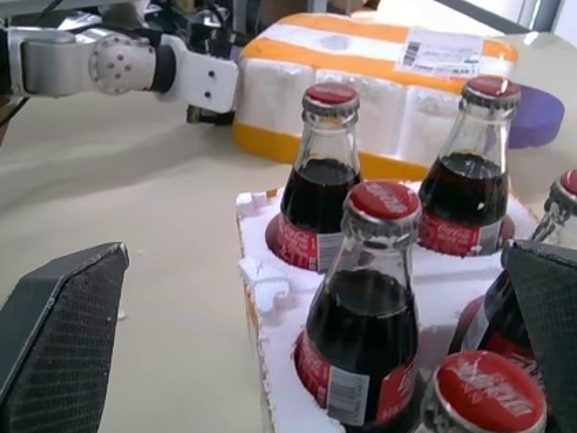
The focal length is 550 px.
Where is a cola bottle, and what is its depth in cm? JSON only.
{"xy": [326, 169], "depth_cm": 28.5}
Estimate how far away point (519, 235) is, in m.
0.31
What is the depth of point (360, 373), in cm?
21.6
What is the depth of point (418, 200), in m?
0.20
